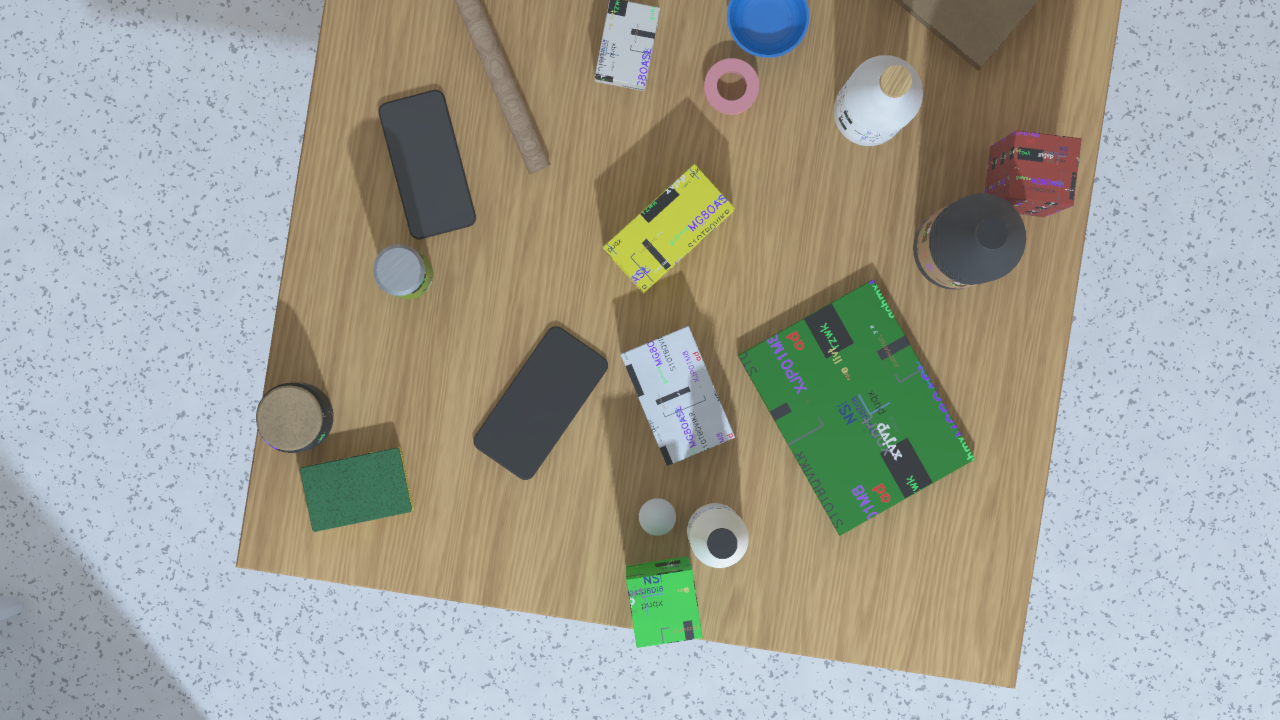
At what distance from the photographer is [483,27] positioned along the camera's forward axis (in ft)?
9.638

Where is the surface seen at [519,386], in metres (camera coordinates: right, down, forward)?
(-0.129, 0.028, 2.952)

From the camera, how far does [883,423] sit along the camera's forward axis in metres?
2.942

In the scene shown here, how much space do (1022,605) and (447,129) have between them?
31.49 inches

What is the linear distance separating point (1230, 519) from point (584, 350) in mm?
1335

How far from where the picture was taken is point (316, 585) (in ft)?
12.816

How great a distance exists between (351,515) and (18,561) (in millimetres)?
1140

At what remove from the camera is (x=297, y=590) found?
3906 mm

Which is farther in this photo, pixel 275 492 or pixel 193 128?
pixel 193 128

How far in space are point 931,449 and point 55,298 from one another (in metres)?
1.503

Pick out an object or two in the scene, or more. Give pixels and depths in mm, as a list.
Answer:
- can [403,271]: 2826 mm

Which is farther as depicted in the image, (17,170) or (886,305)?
(17,170)

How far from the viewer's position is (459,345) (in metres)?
2.960

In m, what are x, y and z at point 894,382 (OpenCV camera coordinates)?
(0.271, 0.024, 2.942)

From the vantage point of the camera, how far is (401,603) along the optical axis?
3907mm

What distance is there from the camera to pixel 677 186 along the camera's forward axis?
9.483ft

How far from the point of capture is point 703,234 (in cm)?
289.0
